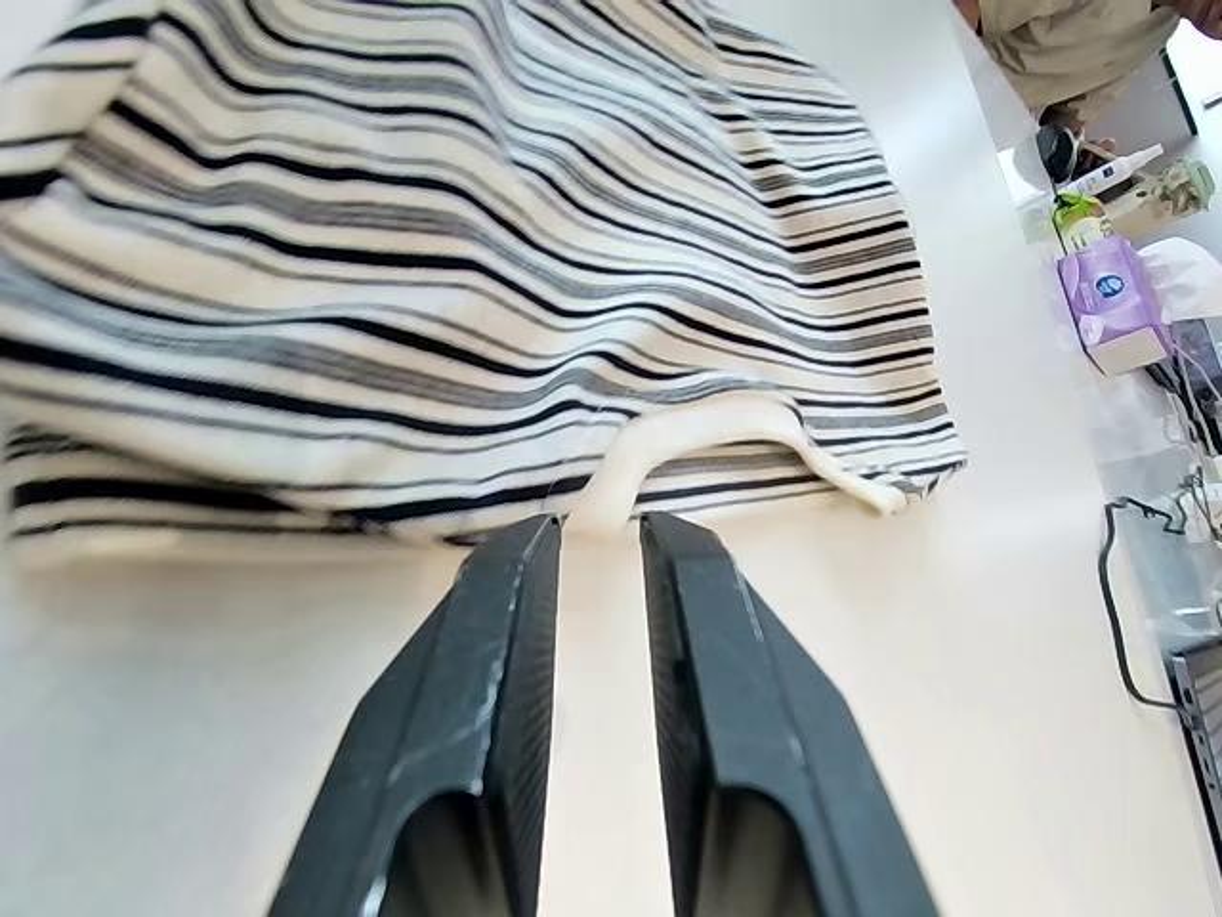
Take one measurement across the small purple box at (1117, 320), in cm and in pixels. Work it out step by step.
True span ≈ 14.9 cm
Opposite edges: (1092, 241), (1134, 370)
Apparent span = sqrt((1134 - 1092)^2 + (370 - 241)^2) = 136 px
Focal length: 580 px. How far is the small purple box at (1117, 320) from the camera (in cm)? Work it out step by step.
Depth = focal length * true span / apparent span = 580 * 14.9 / 136 = 63.5 cm
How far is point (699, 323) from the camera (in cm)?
20.4
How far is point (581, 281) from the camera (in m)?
0.175
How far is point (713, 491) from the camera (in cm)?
18.9
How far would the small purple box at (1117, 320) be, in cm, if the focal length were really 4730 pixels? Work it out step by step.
Depth = focal length * true span / apparent span = 4730 * 14.9 / 136 = 518.2 cm
